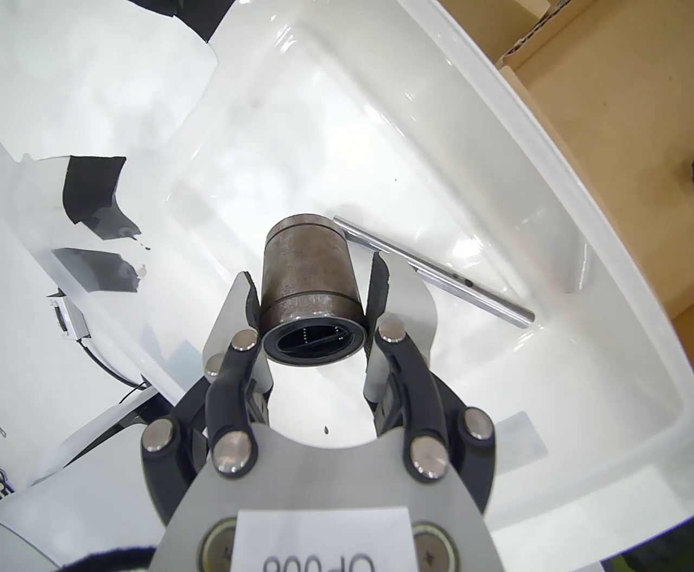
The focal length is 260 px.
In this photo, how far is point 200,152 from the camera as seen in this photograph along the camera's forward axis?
0.19 metres

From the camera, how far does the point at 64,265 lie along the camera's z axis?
133mm

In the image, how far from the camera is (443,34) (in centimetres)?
11.7

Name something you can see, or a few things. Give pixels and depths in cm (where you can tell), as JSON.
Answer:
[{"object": "silver rod", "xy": [432, 270], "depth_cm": 17.5}, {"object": "dark metal cylinder", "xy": [308, 270]}, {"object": "clear plastic bin", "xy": [541, 161]}]

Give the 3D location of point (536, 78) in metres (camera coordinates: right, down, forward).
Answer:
(0.120, -0.122, 0.142)

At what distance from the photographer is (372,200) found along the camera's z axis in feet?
0.59

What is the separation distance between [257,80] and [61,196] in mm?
141

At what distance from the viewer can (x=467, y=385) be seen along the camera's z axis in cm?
20.8

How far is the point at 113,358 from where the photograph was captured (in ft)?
4.33

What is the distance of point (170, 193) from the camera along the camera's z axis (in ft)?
0.68

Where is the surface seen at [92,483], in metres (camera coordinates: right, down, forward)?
(-0.314, 0.262, 0.297)

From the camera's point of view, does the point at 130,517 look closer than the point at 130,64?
No

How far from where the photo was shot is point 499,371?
19.9 centimetres

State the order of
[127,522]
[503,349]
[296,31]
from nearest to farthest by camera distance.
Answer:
1. [296,31]
2. [503,349]
3. [127,522]

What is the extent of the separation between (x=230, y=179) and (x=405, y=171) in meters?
0.13

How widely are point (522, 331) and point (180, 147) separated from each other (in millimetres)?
295

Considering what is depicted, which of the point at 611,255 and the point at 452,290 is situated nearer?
the point at 611,255

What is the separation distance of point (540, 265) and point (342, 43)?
191 millimetres
